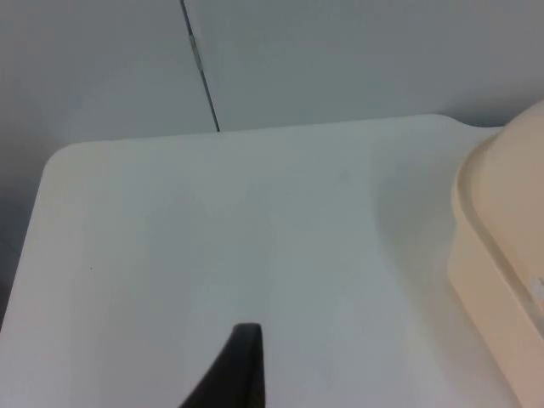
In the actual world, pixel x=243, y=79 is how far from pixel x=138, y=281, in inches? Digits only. 9.8
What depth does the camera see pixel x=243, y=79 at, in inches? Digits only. 23.0
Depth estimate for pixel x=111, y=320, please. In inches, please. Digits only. 20.5
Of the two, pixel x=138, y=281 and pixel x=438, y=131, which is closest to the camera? pixel x=138, y=281
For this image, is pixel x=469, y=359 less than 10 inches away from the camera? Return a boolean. False
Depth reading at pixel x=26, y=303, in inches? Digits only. 21.3
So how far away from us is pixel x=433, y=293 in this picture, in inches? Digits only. 20.0
